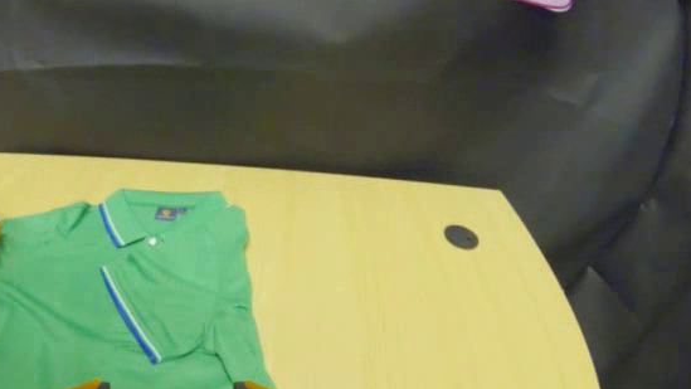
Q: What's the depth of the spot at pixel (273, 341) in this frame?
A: I'd say 0.358 metres.
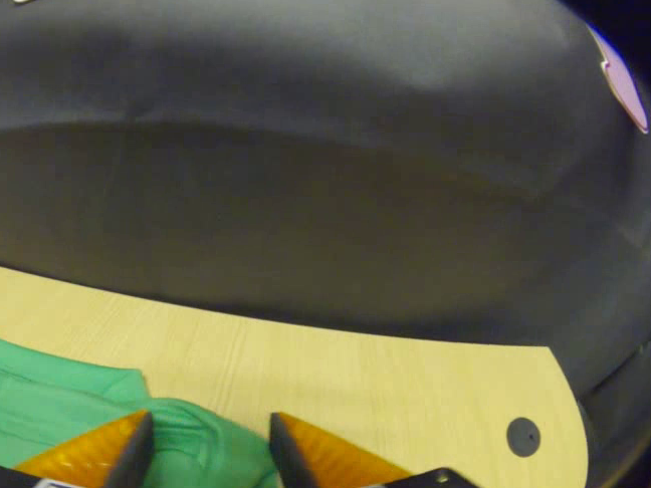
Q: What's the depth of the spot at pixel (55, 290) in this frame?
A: I'd say 0.221 metres.
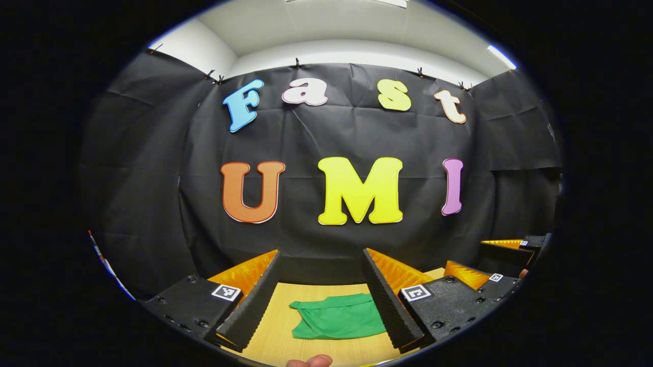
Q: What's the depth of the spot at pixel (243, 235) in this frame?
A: I'd say 0.582 metres.
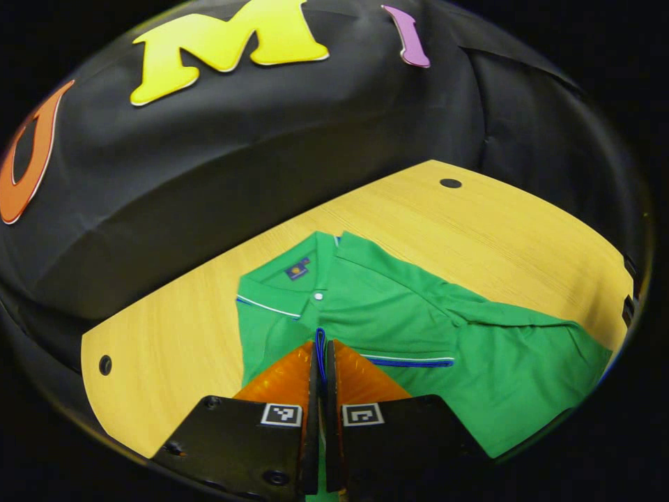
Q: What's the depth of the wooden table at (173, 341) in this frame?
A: I'd say 0.217 metres.
